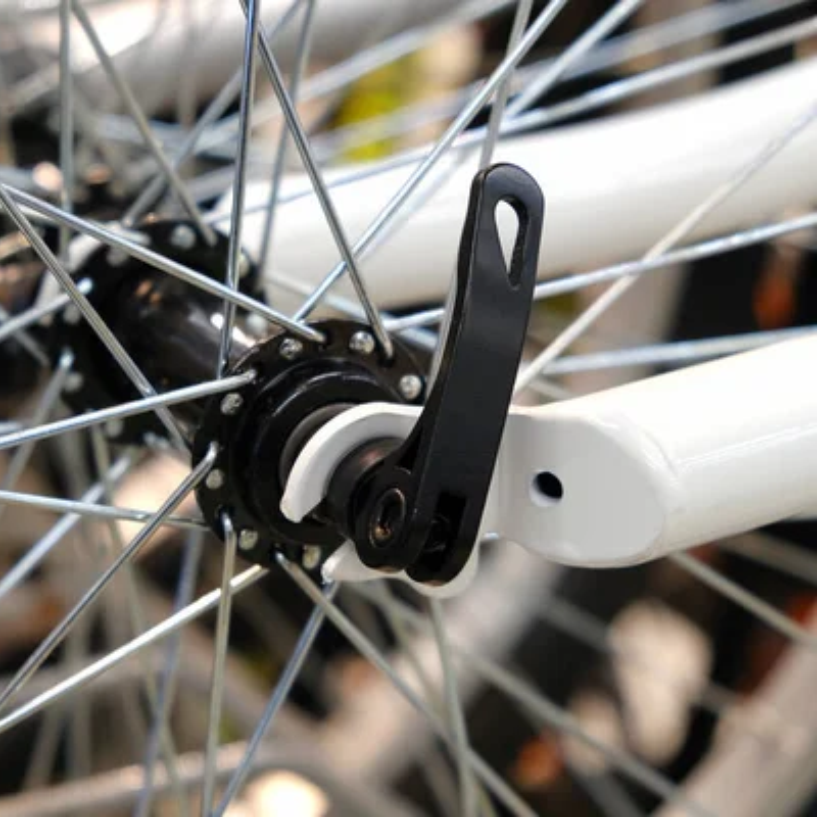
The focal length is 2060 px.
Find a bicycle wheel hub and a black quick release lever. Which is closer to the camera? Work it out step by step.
Bicycle wheel hub: pixel (286, 427), depth ≈ 37.3 cm
Black quick release lever: pixel (458, 403), depth ≈ 33.5 cm
Depths: 33.5 < 37.3
Closer: black quick release lever
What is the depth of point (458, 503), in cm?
33.8
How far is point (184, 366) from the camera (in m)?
0.41
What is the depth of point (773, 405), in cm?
35.2
